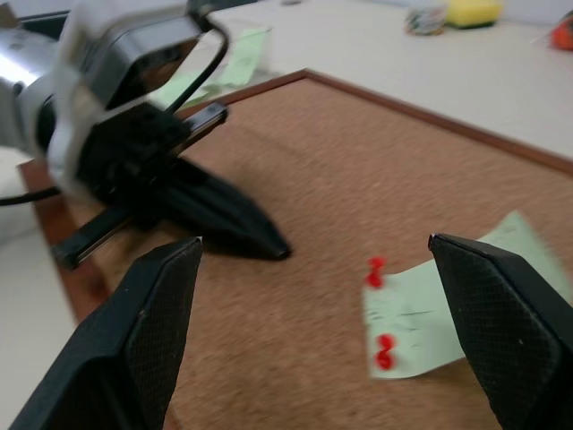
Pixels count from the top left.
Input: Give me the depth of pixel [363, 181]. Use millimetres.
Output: 225 mm from the camera.
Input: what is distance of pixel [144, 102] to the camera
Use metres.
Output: Roughly 0.184 m.
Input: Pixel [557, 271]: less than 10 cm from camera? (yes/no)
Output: no
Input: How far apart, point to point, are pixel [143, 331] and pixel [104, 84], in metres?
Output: ~0.116 m
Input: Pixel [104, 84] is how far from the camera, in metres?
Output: Roughly 0.140 m from the viewpoint.
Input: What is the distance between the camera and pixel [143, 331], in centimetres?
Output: Somewhere near 6.3 cm.
